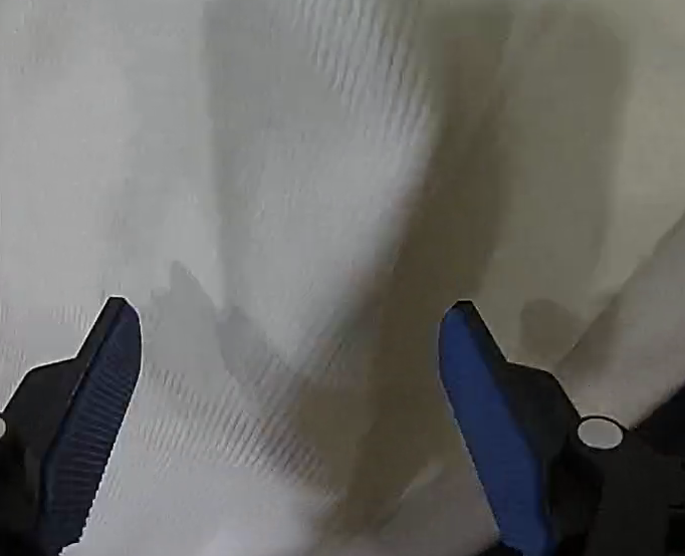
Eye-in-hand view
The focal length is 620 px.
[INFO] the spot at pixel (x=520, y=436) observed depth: 8.7 cm
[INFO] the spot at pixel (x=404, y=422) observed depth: 20.7 cm
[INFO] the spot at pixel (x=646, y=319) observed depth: 16.2 cm
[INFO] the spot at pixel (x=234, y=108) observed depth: 16.0 cm
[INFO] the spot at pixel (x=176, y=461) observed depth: 26.0 cm
